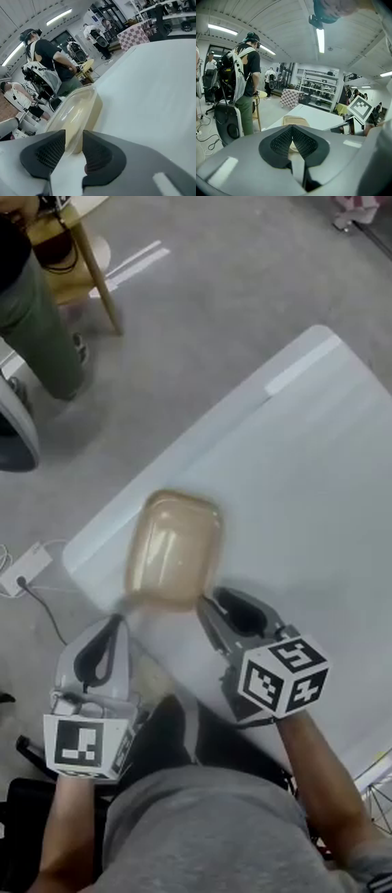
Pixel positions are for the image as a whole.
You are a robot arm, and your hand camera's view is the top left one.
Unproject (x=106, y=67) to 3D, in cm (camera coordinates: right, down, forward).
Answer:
(34.4, -106.3, 257.9)

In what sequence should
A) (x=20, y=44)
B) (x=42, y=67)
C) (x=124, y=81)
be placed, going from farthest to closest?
(x=20, y=44) → (x=42, y=67) → (x=124, y=81)

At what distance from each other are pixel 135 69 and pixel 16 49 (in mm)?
3275

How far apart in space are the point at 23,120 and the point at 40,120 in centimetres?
86.3

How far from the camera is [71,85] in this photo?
70.7cm

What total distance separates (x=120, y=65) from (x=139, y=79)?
12.9 centimetres

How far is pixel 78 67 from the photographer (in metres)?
0.827

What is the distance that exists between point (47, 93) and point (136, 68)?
0.695m

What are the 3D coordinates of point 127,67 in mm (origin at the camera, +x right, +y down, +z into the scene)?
(114, -112, 272)

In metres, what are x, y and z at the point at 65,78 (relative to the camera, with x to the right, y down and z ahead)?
(-0.301, -0.198, 0.652)

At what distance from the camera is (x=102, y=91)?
0.253 meters

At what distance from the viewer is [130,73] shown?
0.789ft

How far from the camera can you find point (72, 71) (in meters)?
0.712

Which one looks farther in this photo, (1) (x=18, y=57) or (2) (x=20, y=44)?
(1) (x=18, y=57)

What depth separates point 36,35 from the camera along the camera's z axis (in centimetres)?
46.6

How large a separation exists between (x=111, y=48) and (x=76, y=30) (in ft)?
7.649

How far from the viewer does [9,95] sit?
1.628 metres

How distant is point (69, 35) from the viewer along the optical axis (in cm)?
334.5

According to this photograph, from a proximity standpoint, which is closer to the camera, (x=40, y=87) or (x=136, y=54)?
(x=136, y=54)

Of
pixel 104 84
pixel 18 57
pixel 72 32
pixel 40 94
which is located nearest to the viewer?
pixel 104 84

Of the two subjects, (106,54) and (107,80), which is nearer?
(107,80)

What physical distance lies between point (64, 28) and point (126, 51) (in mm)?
3925

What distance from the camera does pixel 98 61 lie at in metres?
3.599
